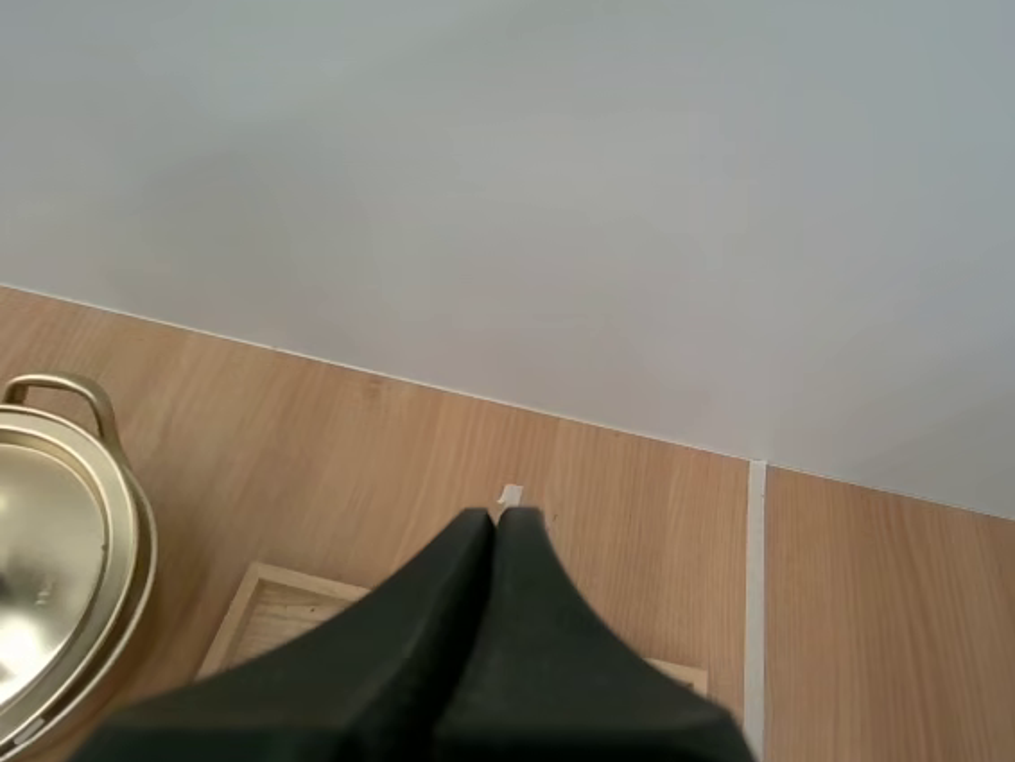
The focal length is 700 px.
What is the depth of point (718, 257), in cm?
34.5
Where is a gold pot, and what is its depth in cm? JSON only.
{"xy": [78, 522], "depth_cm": 33.6}
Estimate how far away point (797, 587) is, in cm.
44.4
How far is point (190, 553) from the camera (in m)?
0.402
